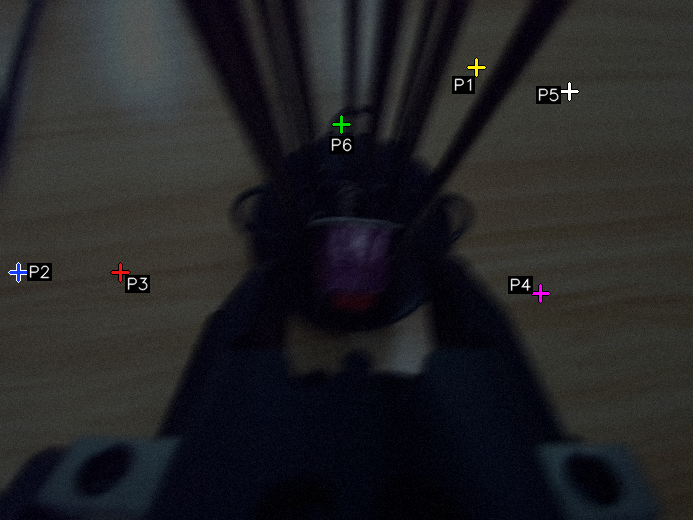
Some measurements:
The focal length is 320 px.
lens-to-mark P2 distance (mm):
168
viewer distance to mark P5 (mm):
203
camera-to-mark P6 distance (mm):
192
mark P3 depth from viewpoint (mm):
171
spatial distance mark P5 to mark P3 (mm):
288
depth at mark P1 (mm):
203
